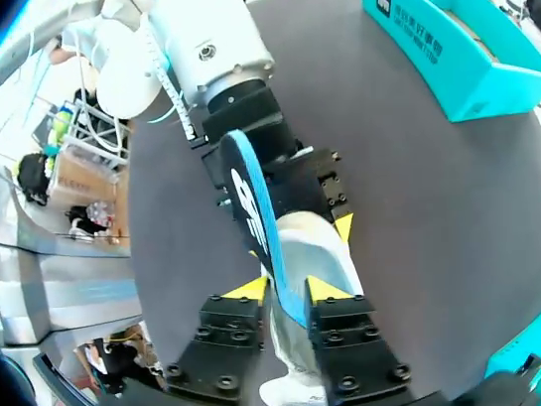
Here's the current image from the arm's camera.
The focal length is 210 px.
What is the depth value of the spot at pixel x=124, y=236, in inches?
Relative to the camera, the spot at pixel x=124, y=236 sits at a depth of 59.0 inches.
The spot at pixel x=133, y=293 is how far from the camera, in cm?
From the viewpoint of this photo, the spot at pixel x=133, y=293 is 57.2 centimetres away.
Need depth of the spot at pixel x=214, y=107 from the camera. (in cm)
The spot at pixel x=214, y=107 sits 16.6 centimetres from the camera.
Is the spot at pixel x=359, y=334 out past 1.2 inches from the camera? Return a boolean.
True
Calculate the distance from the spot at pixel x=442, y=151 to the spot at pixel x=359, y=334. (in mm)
From the spot at pixel x=442, y=151 to the spot at pixel x=359, y=334 it is 284 millimetres.
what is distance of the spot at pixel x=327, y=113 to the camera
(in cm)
The spot at pixel x=327, y=113 is at a depth of 28.1 centimetres.
